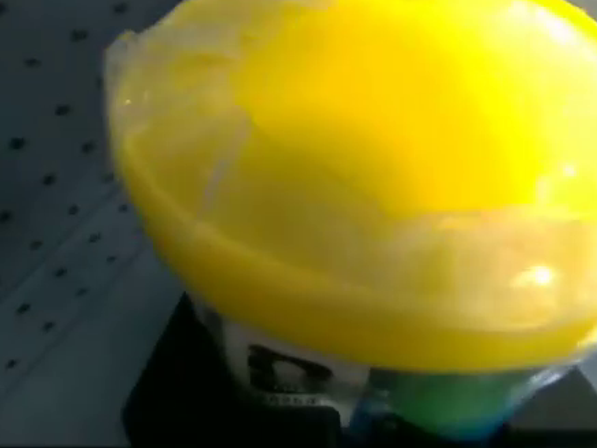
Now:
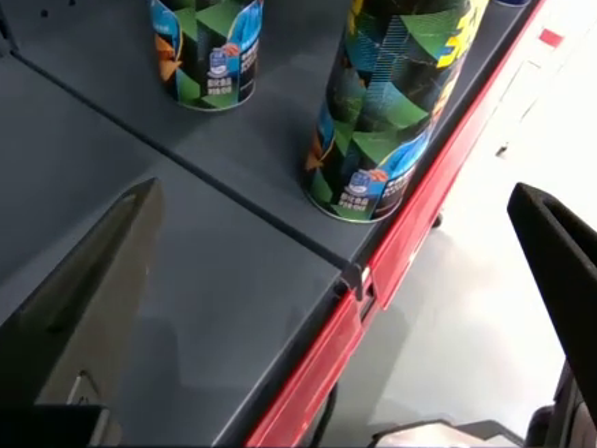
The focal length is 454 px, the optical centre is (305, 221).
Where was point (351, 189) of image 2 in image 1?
out of view
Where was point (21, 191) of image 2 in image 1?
out of view
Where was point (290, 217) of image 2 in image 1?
out of view
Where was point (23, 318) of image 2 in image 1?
on the gripper
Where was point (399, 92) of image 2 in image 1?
out of view
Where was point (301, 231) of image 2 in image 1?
out of view
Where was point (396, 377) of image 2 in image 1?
out of view
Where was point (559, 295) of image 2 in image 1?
on the gripper
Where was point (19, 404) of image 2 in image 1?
on the gripper
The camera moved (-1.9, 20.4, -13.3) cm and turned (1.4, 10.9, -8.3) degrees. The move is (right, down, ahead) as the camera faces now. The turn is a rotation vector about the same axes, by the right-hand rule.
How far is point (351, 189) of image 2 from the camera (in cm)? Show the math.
Match in image 1: out of view, so can't triangulate
Estimated depth ≈ 25.9 cm
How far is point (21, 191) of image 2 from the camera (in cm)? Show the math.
Match in image 1: out of view, so can't triangulate
Estimated depth ≈ 25.2 cm
